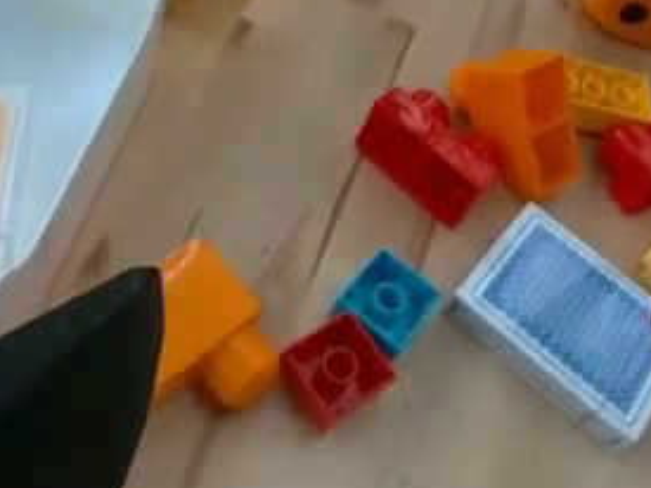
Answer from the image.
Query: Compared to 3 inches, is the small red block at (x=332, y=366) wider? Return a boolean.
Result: false
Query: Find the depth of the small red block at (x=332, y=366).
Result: 11.5 inches
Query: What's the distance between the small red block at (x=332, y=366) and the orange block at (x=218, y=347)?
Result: 1.8 inches
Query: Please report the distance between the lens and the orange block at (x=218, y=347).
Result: 10.8 inches
